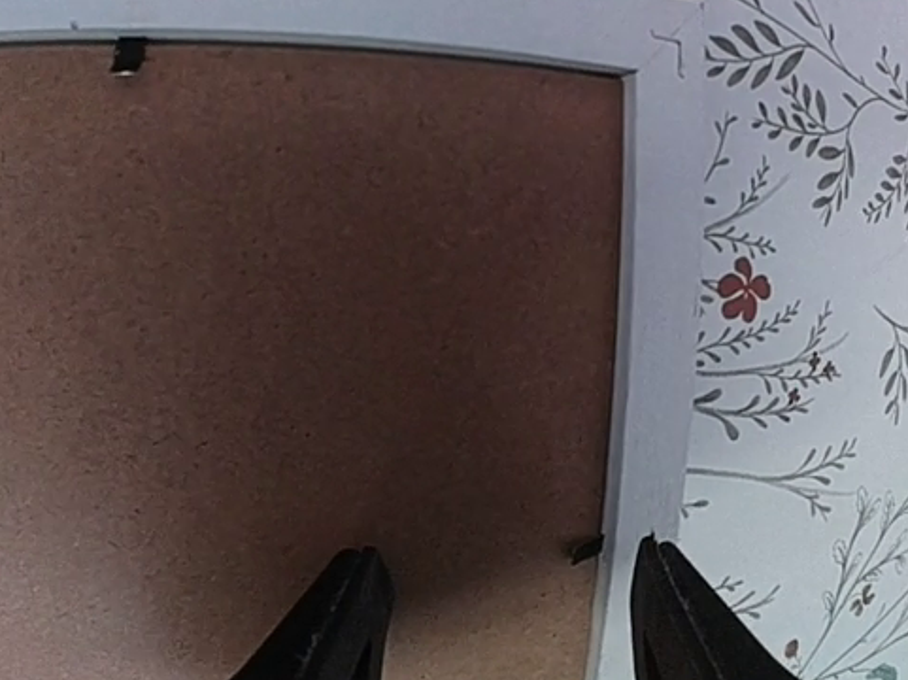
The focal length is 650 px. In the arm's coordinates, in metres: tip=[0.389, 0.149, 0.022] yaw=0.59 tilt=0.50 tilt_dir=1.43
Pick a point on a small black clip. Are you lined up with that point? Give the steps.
Small black clip: pixel (127, 53)
Going straight down, the gripper lands at: (486, 551)
Offset right in the image ≈ -0.051 m
Offset up in the image ≈ 0.082 m
Image right, in the arm's axes = (cos(yaw), sin(yaw)) = (cos(0.59), sin(0.59)) = (0.831, 0.556)
Image up, in the arm's axes = (-sin(yaw), cos(yaw)) = (-0.556, 0.831)
Move = offset right · image right + offset up · image up = -0.051 · (0.831, 0.556) + 0.082 · (-0.556, 0.831) = (-0.088, 0.040) m
Goal = tip + move = (0.389, 0.149) + (-0.088, 0.040) = (0.301, 0.189) m
Distance to move = √((-0.088)² + 0.040²) = 0.097 m
Lined up (within 0.02 m)? 0.097 ≥ 0.02, so no
